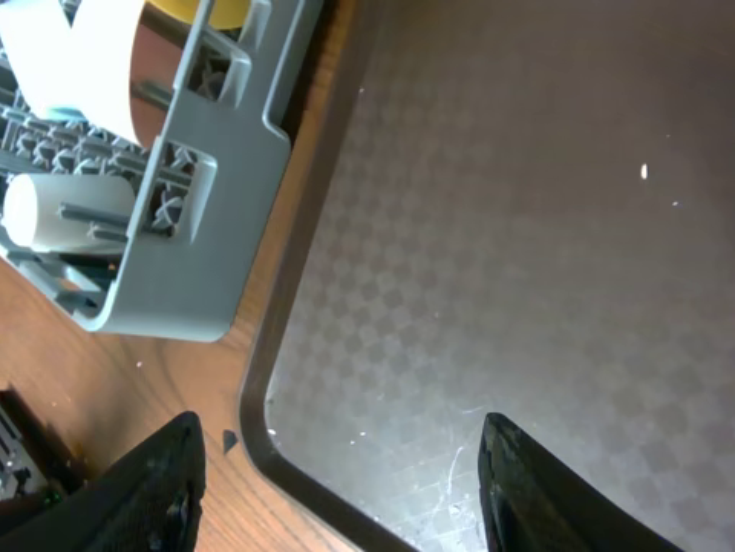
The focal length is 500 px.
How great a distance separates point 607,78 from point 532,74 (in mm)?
39

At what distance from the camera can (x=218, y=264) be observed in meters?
0.355

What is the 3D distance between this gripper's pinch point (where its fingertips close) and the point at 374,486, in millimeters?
225

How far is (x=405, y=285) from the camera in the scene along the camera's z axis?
30.5 centimetres

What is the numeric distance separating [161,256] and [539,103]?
0.809ft

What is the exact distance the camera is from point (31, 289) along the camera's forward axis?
1.847 ft

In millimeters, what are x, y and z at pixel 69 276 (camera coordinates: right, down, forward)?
(-242, 1, 387)

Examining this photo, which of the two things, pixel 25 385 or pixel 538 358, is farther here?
pixel 25 385

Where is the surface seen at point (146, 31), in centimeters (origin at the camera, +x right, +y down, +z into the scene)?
(-14.3, -15.7, 30.9)

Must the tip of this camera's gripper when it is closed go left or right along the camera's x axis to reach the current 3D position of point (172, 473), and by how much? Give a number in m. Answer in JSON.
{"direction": "left", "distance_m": 0.028}

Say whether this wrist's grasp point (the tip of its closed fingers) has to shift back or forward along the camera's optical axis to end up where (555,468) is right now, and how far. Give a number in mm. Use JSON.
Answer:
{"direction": "back", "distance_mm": 17}

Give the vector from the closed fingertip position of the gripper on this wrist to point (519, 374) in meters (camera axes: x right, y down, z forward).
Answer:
(0.085, 0.017, 0.170)

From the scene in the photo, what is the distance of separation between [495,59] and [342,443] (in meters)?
0.250

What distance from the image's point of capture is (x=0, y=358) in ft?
1.910

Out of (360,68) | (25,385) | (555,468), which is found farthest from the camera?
(25,385)

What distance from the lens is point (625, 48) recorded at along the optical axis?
25.8 centimetres

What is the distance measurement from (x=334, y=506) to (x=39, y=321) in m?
0.435

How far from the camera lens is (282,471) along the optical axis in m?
0.333

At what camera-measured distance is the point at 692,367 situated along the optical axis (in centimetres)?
22.7

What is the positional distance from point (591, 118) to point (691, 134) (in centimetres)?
4.4

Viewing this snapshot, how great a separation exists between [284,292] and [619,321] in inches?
8.22

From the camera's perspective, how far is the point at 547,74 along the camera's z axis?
276 millimetres

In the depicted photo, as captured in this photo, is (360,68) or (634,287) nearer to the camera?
(634,287)

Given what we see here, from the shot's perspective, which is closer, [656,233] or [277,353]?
[656,233]

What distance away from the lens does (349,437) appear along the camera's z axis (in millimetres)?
312

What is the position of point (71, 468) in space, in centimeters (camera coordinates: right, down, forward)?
(-29.5, 19.2, 47.4)

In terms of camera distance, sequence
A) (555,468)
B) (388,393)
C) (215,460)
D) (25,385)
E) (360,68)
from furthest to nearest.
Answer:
(25,385) > (215,460) > (360,68) > (388,393) > (555,468)
